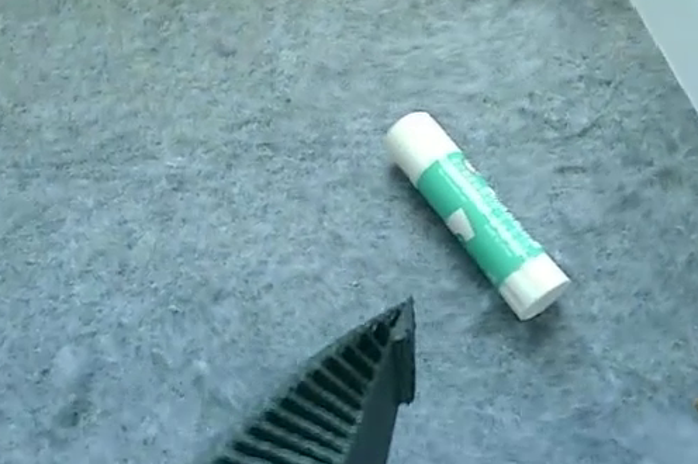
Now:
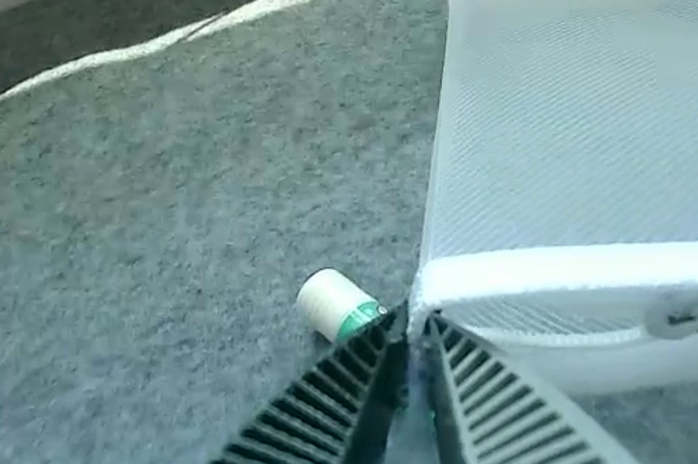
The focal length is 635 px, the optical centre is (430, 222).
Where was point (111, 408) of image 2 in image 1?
[191, 185]
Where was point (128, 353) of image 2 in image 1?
[212, 139]
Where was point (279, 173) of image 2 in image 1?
[382, 5]
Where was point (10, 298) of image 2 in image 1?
[100, 57]
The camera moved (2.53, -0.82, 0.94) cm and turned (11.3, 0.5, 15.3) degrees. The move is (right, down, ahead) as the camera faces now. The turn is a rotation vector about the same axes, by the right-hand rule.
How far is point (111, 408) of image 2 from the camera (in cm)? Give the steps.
In image 1: (191, 185)
Lens distortion: small
Corrected for the turn = (191, 185) rotated by (-11.3, -0.5, -15.3) degrees = (196, 376)
Parallax in x = 196 - 111 = 85 px
Pixels from centre = 196 - 430 = -234 px
Depth = (focal length · move right - pixels from centre · move ahead) / parallax = (635 · 2.53 - (-234) · 0.94) / 85 = (1606.55 - (-219.96)) / 85 = 1826.51 / 85 = 21.5 cm
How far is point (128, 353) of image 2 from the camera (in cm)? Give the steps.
In image 1: (212, 139)
Lens distortion: small
Corrected for the turn = (212, 139) rotated by (-11.3, -0.5, -15.3) degrees = (208, 325)
Parallax in x = 208 - 128 = 80 px
Pixels from centre = 208 - 430 = -222 px
Depth = (focal length · move right - pixels from centre · move ahead) / parallax = (635 · 2.53 - (-222) · 0.94) / 80 = (1606.55 - (-208.68)) / 80 = 1815.23 / 80 = 22.7 cm
